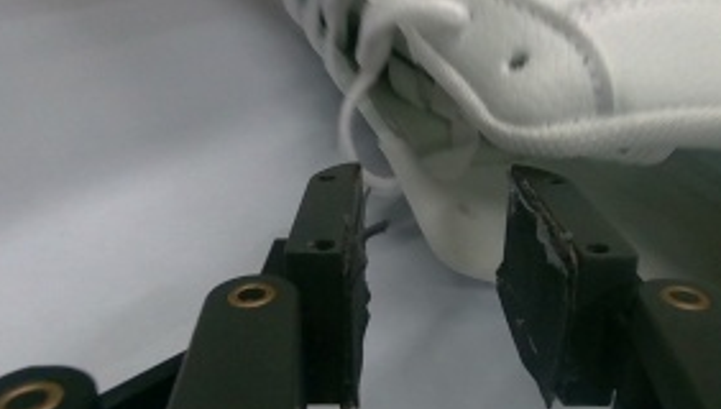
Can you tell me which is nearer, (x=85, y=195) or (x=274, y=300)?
(x=274, y=300)

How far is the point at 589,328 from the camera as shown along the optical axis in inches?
3.09

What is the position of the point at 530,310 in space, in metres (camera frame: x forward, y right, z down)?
(0.095, 0.030, 0.019)

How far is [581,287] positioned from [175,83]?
15.8 cm

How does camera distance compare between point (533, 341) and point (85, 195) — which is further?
point (85, 195)

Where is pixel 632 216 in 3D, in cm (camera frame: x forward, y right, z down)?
(17.3, 8.8, 0.4)

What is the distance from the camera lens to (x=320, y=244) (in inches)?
3.28

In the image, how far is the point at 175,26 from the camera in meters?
0.214

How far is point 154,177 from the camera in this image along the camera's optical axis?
0.541ft

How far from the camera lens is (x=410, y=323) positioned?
0.142 m

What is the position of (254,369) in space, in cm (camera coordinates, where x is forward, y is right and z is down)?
(6.2, -1.2, 1.8)

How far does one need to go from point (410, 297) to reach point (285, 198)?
4.8cm

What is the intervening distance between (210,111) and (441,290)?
9.6 centimetres

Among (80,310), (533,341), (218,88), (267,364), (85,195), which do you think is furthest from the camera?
(218,88)

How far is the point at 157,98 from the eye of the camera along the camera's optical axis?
0.614ft

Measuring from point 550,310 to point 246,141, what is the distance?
12.0 cm

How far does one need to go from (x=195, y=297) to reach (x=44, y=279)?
36mm

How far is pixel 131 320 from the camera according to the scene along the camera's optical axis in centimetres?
13.5

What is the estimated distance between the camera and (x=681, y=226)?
0.567ft

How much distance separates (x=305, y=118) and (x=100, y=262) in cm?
7.8

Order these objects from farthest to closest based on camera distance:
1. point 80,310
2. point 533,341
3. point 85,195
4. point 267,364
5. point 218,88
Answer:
1. point 218,88
2. point 85,195
3. point 80,310
4. point 533,341
5. point 267,364

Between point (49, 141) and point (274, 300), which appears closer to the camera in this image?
point (274, 300)

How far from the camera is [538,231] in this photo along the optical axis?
0.300 feet
